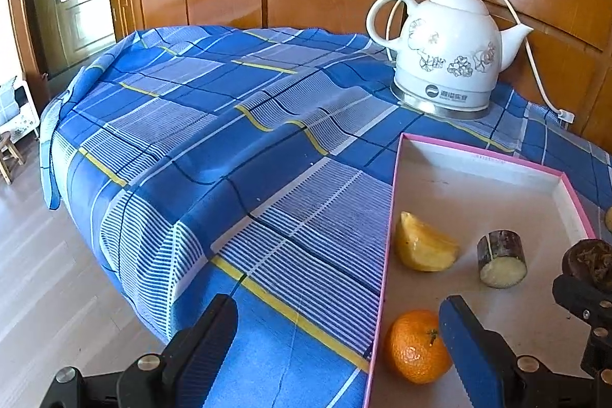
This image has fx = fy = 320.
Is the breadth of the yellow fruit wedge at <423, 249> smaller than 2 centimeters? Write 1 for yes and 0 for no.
0

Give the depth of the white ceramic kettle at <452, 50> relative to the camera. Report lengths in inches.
It's 13.3 inches away.

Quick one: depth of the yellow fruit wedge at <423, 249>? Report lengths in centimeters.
About 20.2 centimeters.

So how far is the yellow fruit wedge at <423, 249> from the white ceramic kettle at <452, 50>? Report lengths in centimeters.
~27.7 centimeters

